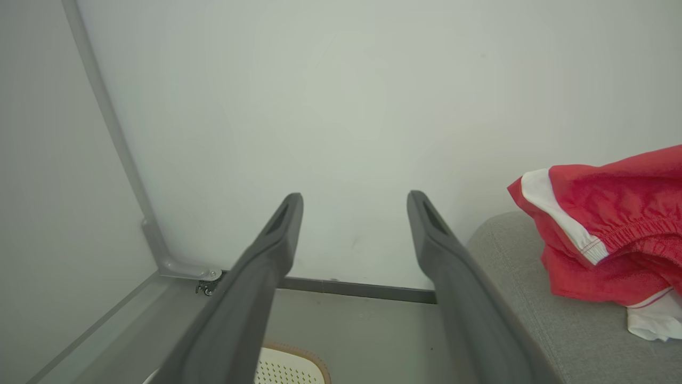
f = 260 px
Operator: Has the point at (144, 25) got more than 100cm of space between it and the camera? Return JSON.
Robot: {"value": false}
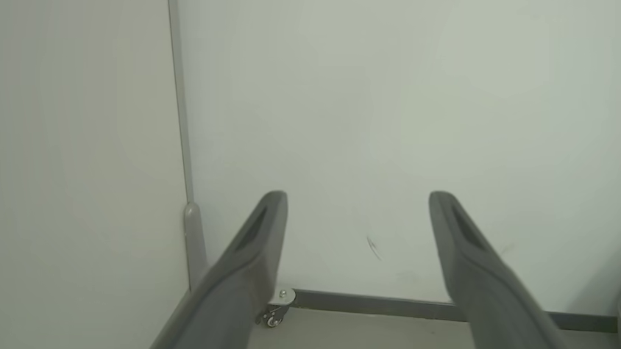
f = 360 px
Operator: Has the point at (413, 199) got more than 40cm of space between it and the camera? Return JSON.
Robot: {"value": true}
